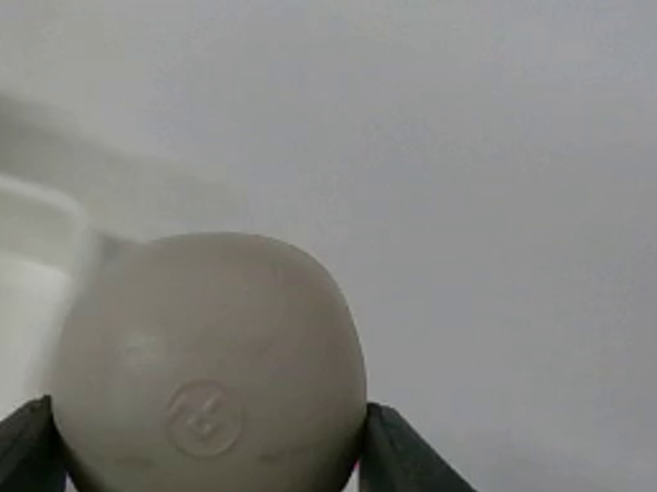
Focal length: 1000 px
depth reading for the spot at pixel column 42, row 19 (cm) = 42
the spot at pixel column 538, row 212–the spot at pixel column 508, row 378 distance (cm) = 6
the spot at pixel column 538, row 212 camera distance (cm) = 37
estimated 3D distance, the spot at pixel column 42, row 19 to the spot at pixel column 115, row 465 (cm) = 32
